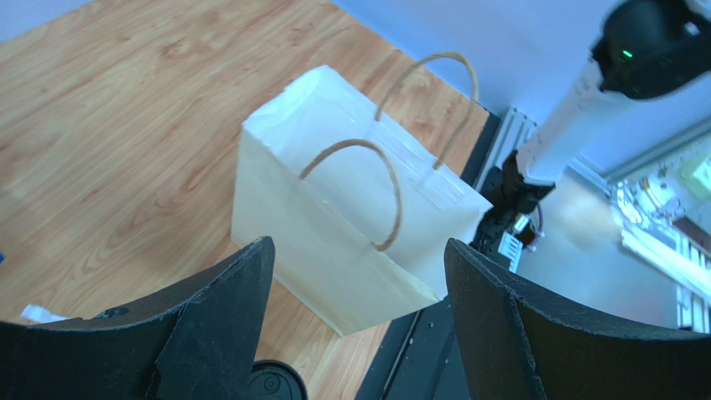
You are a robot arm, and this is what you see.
Measured only along the gripper's pointing direction, how far away from the fingertips is the bag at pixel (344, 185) (centimetres)? Just the number. 22.7
What's the fingertip-to-target distance if the target is the black lid (centimetres)? Just the number. 28.2
Is the bag located at the right of the gripper, in this picture? (Y/N) N.
